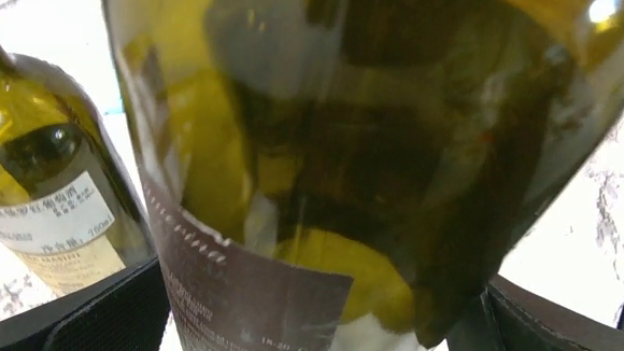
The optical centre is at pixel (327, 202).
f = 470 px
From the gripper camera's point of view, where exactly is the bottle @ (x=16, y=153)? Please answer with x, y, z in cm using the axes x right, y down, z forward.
[-12.8, -2.0, 19.0]
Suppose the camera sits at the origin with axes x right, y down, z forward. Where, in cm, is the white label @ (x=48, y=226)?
[-13.1, 1.1, 21.8]
